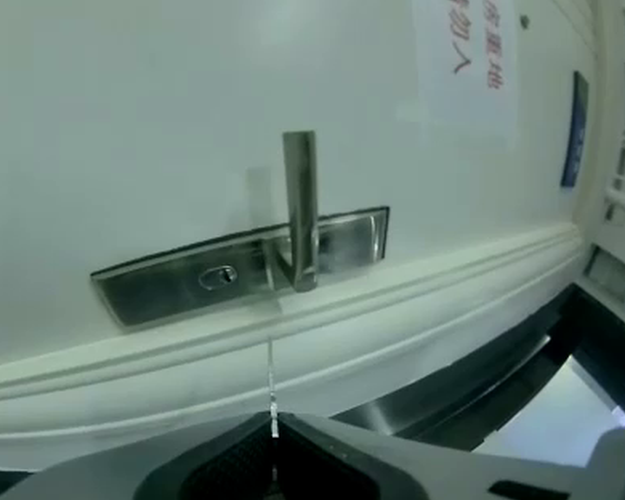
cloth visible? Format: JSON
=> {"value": false}
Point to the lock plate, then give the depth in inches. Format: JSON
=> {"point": [231, 270], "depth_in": 8.8}
